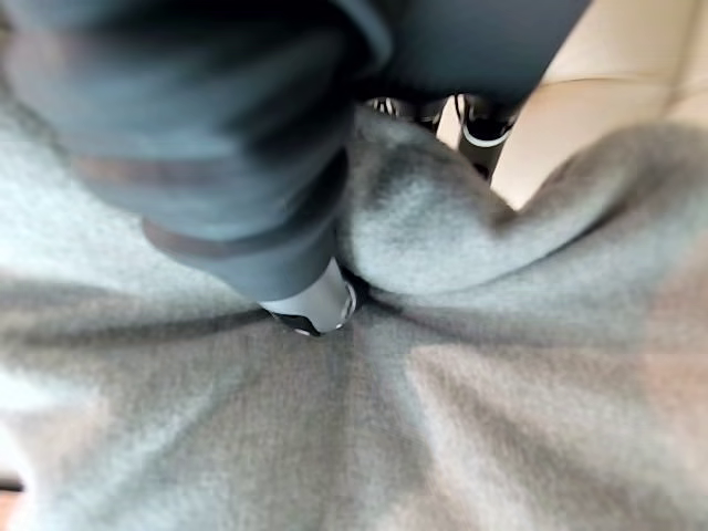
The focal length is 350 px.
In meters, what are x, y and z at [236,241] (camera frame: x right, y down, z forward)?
(-0.021, -0.008, 0.073)

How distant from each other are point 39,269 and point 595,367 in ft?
0.489

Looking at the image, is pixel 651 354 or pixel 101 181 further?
pixel 651 354

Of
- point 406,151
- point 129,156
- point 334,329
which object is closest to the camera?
point 129,156

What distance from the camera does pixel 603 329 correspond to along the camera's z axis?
100 millimetres

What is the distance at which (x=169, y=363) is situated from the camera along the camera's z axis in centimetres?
9.7

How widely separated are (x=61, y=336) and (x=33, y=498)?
4.1 centimetres

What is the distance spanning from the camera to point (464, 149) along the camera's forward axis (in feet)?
0.431

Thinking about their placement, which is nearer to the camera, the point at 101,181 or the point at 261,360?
the point at 101,181

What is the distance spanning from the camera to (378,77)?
0.233 ft

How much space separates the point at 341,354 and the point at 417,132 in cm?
6.9

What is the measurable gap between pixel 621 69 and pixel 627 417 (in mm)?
512

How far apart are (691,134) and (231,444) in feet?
0.496

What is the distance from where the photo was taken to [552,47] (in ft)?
0.224

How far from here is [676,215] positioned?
0.092 m

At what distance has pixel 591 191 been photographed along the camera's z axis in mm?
92

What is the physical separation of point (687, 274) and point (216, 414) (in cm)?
13.5

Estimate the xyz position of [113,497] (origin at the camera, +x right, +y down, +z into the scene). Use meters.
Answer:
(-0.057, 0.055, 0.089)

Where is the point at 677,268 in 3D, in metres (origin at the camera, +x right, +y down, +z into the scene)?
(0.092, -0.004, 0.095)

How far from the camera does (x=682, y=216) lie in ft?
0.301

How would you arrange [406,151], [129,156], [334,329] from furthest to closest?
[334,329]
[406,151]
[129,156]

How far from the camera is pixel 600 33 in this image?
1.377 feet

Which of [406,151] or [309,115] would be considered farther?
[406,151]
